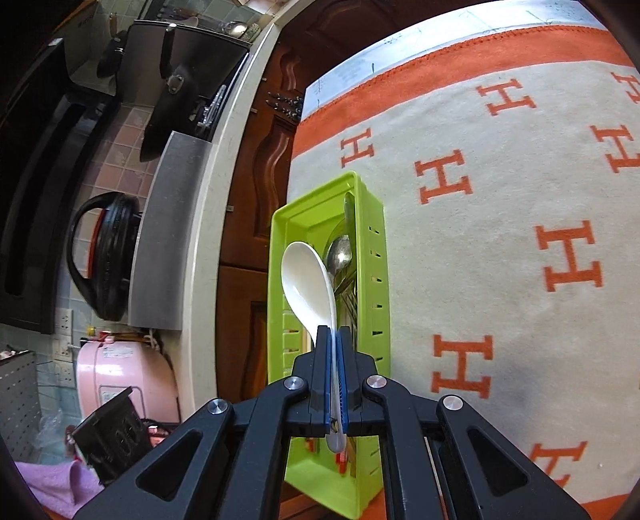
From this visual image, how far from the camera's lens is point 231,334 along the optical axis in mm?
349

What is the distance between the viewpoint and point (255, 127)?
1.367 ft

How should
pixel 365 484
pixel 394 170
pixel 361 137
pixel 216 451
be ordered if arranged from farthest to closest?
1. pixel 361 137
2. pixel 394 170
3. pixel 365 484
4. pixel 216 451

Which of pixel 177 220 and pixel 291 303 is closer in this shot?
pixel 291 303

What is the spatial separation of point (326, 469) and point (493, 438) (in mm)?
234

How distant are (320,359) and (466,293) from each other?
123mm

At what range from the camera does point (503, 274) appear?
142 millimetres

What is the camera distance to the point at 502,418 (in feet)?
0.40

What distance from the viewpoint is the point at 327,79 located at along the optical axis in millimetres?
336

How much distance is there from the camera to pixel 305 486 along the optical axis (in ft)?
0.57

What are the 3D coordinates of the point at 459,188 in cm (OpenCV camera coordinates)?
(10.4, -7.0, 17.1)

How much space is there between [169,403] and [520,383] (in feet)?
1.59

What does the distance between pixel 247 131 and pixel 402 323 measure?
442mm

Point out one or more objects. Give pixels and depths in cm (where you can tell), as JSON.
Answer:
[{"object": "pink appliance", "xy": [120, 376]}, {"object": "white ceramic spoon", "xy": [308, 284], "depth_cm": 14.9}, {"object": "green utensil tray", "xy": [378, 256], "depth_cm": 18.8}]

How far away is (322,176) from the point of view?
0.955 ft

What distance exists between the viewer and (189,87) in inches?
17.13

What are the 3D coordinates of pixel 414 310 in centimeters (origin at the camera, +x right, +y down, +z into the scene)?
(6.6, 2.8, 18.8)

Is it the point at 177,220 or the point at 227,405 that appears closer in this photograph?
the point at 227,405
